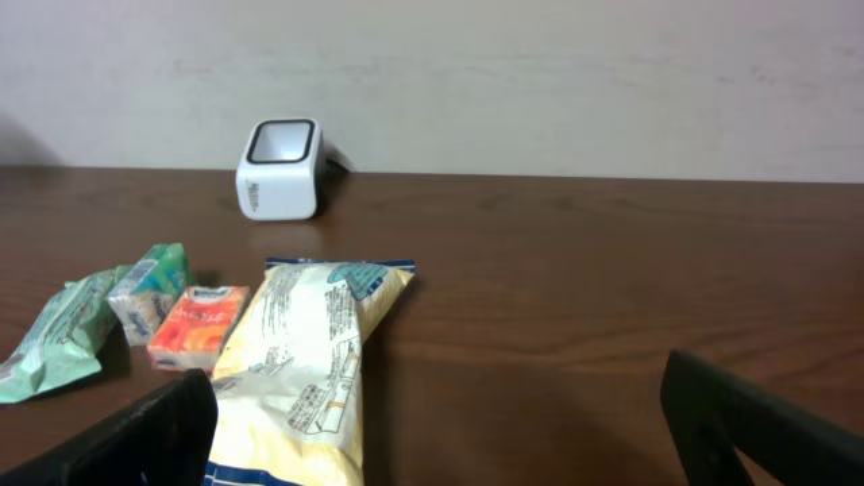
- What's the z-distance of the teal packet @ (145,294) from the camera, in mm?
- Roughly 323 mm.
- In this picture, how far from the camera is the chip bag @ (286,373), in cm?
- It's about 26.2 cm away.
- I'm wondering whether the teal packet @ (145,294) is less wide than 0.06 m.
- Yes.
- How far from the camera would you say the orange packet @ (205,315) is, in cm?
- Estimated at 32.6 cm.
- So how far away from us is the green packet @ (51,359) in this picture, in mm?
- 291 mm.
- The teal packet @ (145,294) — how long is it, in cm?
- Roughly 7.0 cm at its longest.
